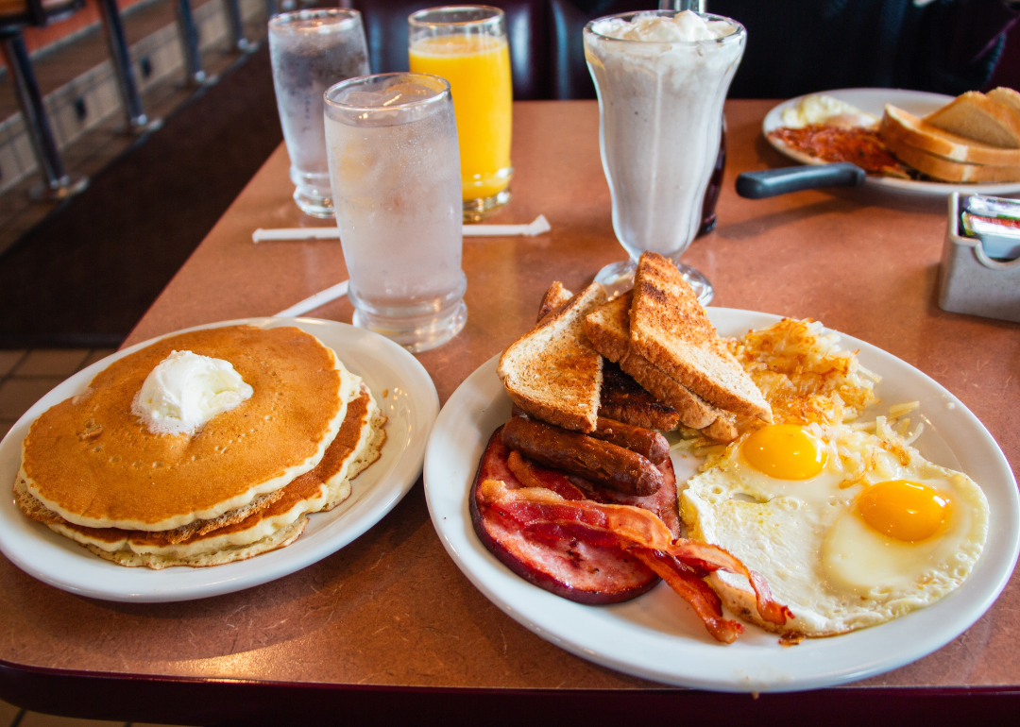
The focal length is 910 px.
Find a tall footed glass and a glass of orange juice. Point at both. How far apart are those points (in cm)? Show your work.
Tall footed glass: at (660, 126), depth ~ 52.7 cm
Glass of orange juice: at (473, 92), depth ~ 65.0 cm
Gap in the image plane ~ 12.6 cm
Depth gap = 65.0 - 52.7 = 12.3 cm
Total distance = sqrt(gap in the image plane**2 + depth gap**2) = sqrt(12.6**2 + 12.3**2) = 17.6 cm
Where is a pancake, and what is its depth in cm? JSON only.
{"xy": [251, 521], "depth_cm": 39.0}
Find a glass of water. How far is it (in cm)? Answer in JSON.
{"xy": [399, 204], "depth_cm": 49.9}
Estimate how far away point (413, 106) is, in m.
0.475
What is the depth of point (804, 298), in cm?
58.6
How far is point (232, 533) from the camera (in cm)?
38.5
